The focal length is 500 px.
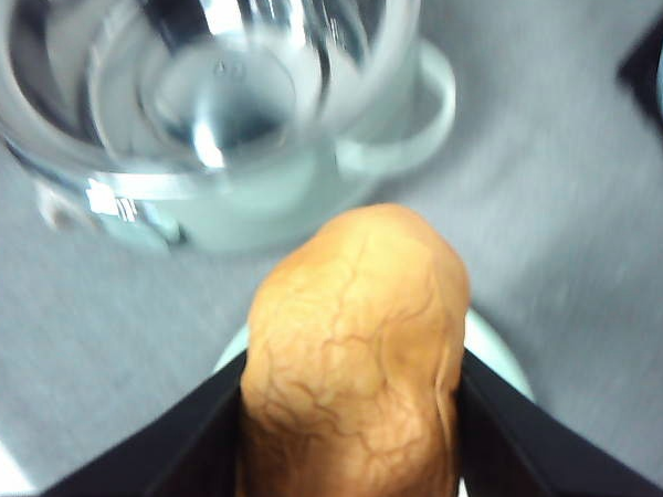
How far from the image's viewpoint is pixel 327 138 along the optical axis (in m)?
0.230

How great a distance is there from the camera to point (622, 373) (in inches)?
12.53

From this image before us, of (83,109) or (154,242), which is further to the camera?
(83,109)

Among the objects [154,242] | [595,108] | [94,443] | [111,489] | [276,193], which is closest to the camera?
[111,489]

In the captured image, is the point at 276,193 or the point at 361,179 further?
the point at 361,179

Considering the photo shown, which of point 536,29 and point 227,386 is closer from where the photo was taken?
point 227,386

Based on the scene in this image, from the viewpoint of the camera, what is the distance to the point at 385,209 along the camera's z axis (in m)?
0.105

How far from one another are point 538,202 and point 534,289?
63mm

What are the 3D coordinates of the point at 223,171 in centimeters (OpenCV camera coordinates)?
(-4.9, -3.5, 22.8)

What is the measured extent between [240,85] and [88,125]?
0.102 m

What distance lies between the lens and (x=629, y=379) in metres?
0.317

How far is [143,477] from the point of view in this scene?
7.3 cm

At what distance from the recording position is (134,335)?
34.8cm

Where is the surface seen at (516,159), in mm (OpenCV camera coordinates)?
(135, -65, 360)

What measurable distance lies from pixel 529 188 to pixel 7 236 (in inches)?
14.95

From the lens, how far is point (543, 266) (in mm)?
339

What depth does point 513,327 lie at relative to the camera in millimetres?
330

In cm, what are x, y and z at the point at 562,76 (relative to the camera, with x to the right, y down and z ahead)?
(17.6, -13.1, 37.4)

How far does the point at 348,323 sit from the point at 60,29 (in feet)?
1.061

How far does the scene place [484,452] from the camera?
9.3cm

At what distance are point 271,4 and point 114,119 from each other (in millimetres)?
136

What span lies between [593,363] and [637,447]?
2.15 inches

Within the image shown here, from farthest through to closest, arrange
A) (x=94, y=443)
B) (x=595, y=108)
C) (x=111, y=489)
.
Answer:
(x=595, y=108)
(x=94, y=443)
(x=111, y=489)
